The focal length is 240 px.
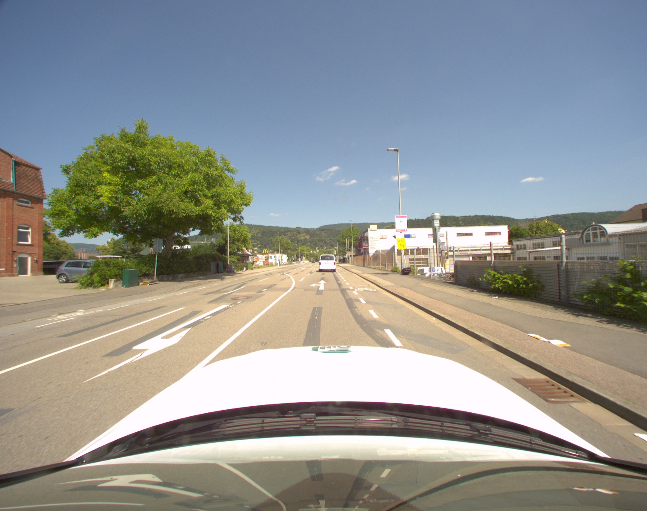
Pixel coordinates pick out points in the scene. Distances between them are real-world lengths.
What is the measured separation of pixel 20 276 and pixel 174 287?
24.6 metres

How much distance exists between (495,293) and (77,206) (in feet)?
79.7

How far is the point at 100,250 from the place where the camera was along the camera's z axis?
71567 millimetres

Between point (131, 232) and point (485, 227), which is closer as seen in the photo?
point (131, 232)

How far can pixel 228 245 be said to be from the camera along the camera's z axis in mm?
33146

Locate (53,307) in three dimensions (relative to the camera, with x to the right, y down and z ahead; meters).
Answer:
(-11.33, 2.15, 9.97)

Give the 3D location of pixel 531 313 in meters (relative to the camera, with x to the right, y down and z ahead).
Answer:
(4.69, 1.35, 5.59)

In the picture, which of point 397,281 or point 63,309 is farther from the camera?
point 397,281

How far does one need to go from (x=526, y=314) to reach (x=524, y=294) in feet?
6.26

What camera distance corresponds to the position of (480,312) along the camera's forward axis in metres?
6.14

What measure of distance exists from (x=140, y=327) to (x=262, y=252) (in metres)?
56.4

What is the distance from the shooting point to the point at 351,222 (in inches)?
1978

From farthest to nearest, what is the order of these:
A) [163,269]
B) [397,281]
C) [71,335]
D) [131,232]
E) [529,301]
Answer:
[131,232]
[163,269]
[397,281]
[529,301]
[71,335]

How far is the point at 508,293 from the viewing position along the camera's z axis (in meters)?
7.33

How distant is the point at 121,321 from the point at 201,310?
82.6 inches

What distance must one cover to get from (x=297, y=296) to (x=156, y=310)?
5.12 meters

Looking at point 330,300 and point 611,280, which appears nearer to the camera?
point 611,280

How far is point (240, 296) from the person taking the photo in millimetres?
11117

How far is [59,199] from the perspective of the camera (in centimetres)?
1663

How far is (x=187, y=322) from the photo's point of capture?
20.6 feet

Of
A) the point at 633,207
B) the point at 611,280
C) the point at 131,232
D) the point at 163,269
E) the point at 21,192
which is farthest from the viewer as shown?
the point at 633,207

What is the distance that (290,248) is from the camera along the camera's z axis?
2840 inches

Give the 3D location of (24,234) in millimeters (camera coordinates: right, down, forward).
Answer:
(-33149, -2076, 26468)
